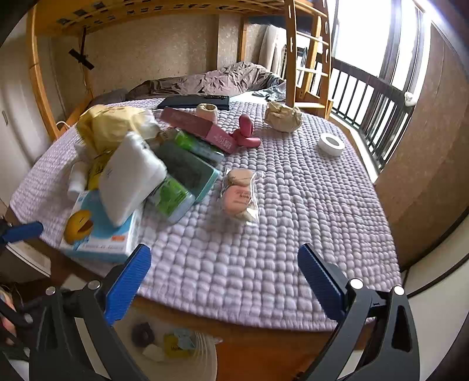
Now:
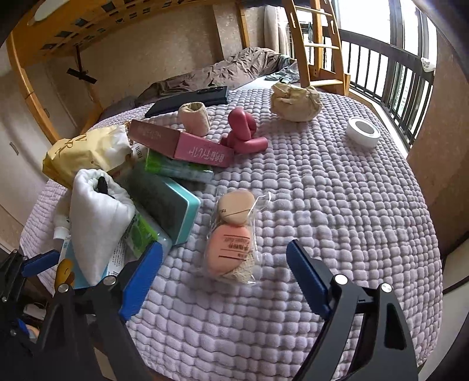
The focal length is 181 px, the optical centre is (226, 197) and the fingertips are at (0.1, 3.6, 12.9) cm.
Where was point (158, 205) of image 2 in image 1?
[185, 172]
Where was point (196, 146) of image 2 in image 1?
[218, 134]
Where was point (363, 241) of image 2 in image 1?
[325, 209]
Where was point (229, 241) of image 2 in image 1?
[239, 193]
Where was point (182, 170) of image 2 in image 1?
[204, 150]
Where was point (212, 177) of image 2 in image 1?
[222, 159]
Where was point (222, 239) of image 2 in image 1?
[235, 192]
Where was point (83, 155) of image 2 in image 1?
[122, 122]
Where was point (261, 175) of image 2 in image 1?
[255, 162]
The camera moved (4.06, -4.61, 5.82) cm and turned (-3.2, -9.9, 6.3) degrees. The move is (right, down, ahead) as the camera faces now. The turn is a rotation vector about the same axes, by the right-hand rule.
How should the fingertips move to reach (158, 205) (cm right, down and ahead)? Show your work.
In image 1: (185, 172)
Lens distortion: small
Corrected for the turn = (185, 172) rotated by (3.2, 9.9, -6.3) degrees = (214, 165)
Parallax in x = 214 - 158 = 56 px
Pixels from centre = 214 - 226 = -12 px
Depth = (focal length × move right - pixels from centre × move ahead) / parallax = (181 × 4.06 - (-12) × 5.82) / 56 = (734.86 - (-69.84)) / 56 = 804.7 / 56 = 14.4 cm
Right of the camera ≈ -5.6 cm
Down from the camera ≈ 0.7 cm
From the fingertips = (right, down, depth) - fingertips = (-5.6, 0.7, 14.4) - (0.1, 3.6, 12.9) = (-5.7, -2.9, 1.5) cm
Is that point where the fingertips would close? no
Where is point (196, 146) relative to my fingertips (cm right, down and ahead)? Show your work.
In image 1: (218, 134)
Lens distortion: small
Corrected for the turn = (218, 134) rotated by (3.2, 9.9, -6.3) degrees = (242, 122)
Parallax in x = 242 - 196 = 46 px
Pixels from centre = 242 - 226 = 16 px
Depth = (focal length × move right - pixels from centre × move ahead) / parallax = (181 × 4.06 - 16 × 5.82) / 46 = (734.86 - 93.12) / 46 = 641.74 / 46 = 14.0 cm
Right of the camera = (x - centre x) × depth / focal length = (196 - 226) × 14.0 / 181 = -2.3 cm
Down from the camera = (y - centre y) × depth / focal length = (146 - 197) × 14.0 / 181 = -3.9 cm
From the fingertips = (right, down, depth) - fingertips = (-2.3, -3.9, 14.0) - (0.1, 3.6, 12.9) = (-2.4, -7.5, 1.1) cm
Is that point where the fingertips would close? no
